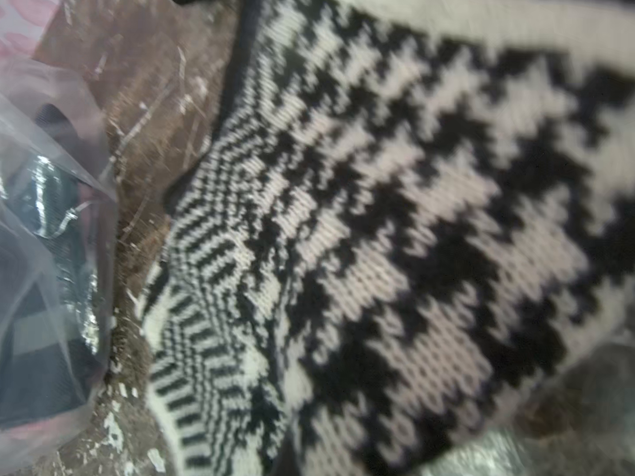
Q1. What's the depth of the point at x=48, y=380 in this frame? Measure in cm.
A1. 25.6

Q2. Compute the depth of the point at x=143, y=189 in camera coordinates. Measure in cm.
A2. 26.9

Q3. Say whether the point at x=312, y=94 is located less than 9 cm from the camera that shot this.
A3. No.

